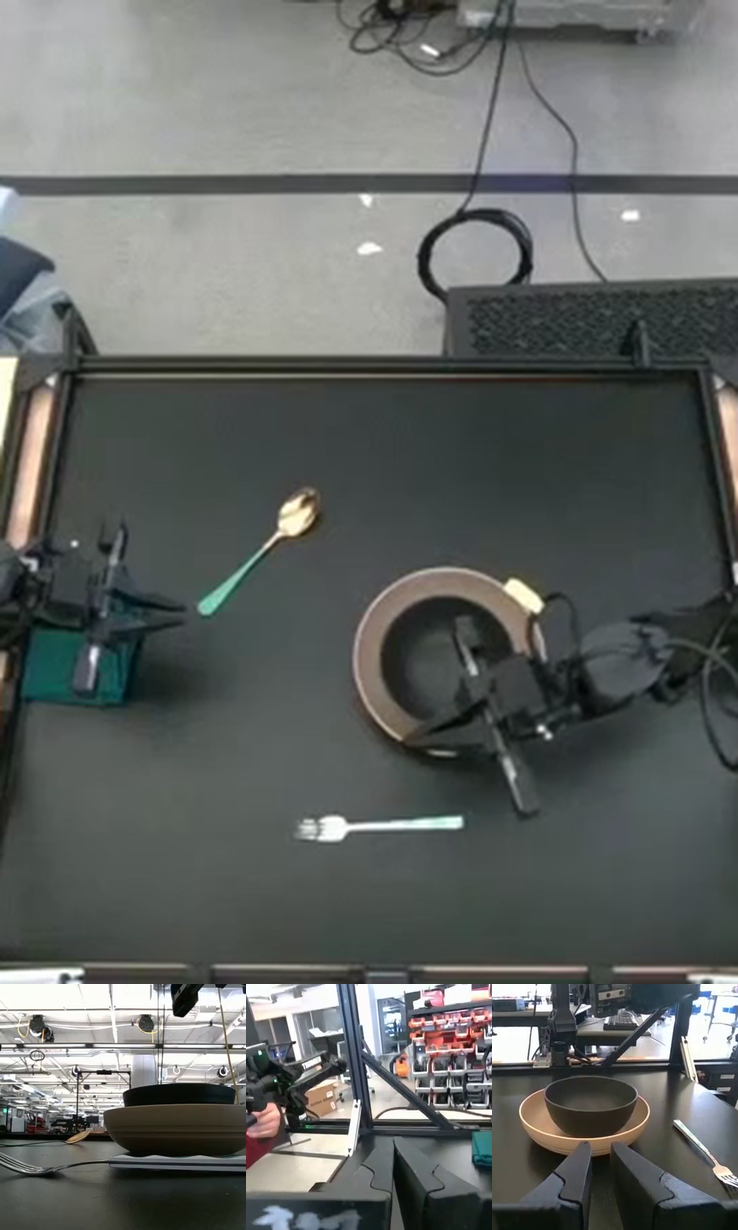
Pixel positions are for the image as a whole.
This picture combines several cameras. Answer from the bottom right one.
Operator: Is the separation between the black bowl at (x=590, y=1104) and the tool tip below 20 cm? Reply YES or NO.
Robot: NO
